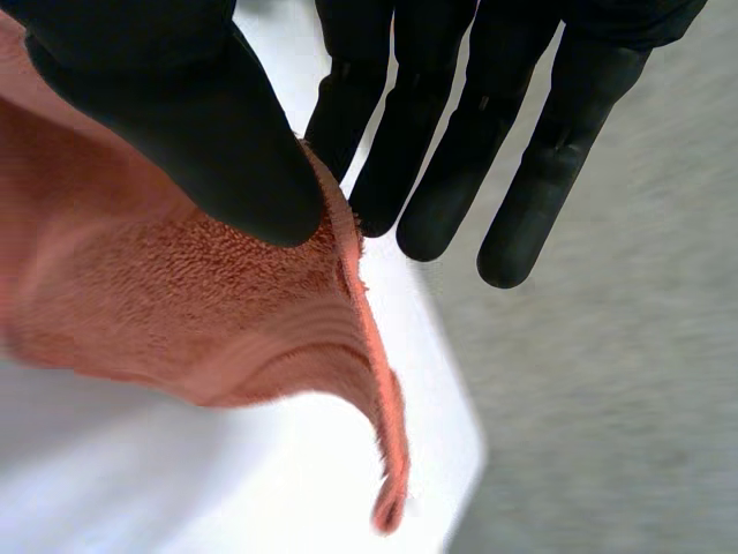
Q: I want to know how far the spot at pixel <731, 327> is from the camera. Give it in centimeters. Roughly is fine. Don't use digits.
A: Sixty centimetres.
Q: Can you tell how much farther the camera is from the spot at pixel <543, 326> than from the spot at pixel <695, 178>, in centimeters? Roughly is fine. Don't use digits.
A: Twelve centimetres.
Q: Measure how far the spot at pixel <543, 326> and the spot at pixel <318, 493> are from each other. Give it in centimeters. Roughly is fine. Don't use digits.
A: Forty-five centimetres.
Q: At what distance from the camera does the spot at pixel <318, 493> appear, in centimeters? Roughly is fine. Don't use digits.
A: Forty-two centimetres.
